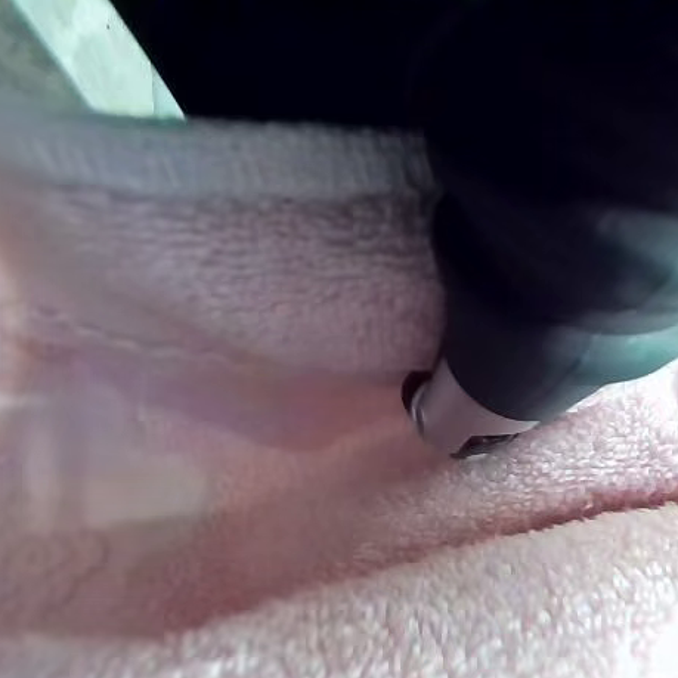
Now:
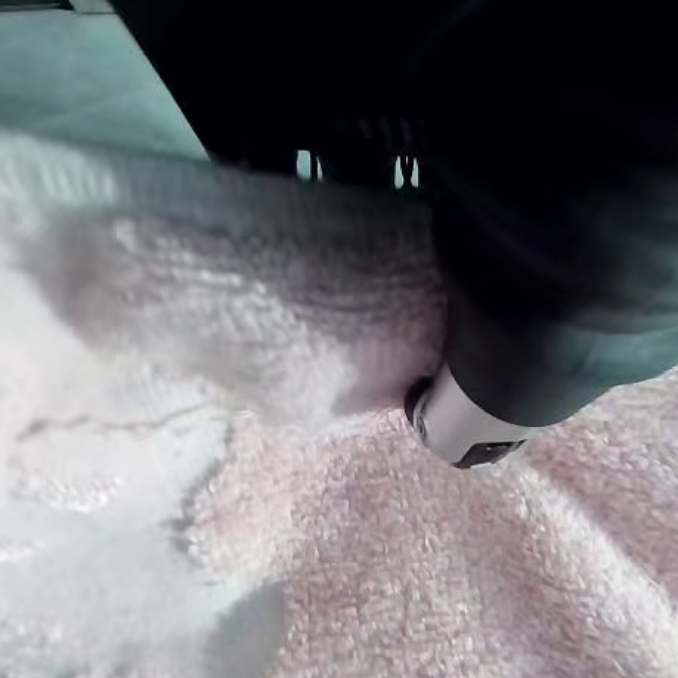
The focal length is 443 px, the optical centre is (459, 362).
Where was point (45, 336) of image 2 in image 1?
out of view
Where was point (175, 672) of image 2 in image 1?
out of view
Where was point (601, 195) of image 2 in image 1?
on the gripper
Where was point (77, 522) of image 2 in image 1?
out of view
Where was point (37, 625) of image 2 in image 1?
out of view
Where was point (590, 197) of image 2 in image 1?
on the gripper
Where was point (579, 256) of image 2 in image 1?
on the gripper
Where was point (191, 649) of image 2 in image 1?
out of view
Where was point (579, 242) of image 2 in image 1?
on the gripper
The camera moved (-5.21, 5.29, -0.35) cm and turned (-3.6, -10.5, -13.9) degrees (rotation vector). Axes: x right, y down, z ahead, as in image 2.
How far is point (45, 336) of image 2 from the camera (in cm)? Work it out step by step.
In image 1: out of view, so can't triangulate
Depth ~ 15.0 cm
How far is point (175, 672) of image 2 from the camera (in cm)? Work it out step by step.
In image 1: out of view, so can't triangulate
Depth ~ 15.2 cm
